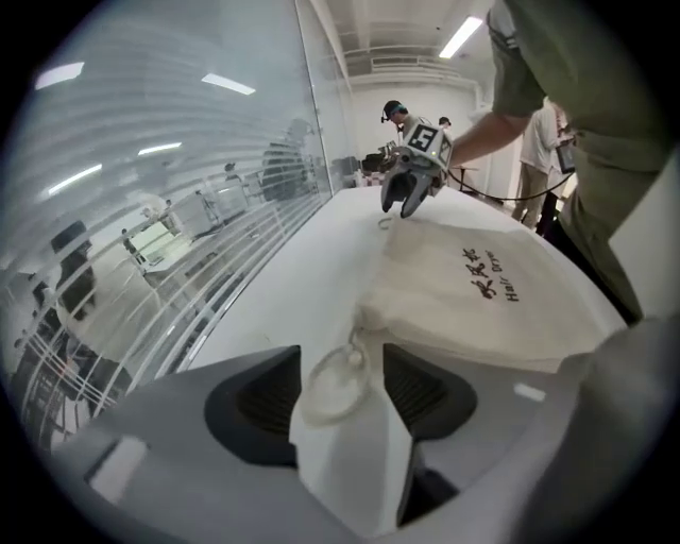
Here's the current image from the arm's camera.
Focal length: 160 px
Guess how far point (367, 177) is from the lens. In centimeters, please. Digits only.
141.7
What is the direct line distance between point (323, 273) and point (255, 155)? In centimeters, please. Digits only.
29.6
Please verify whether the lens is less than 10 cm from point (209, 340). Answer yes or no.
no
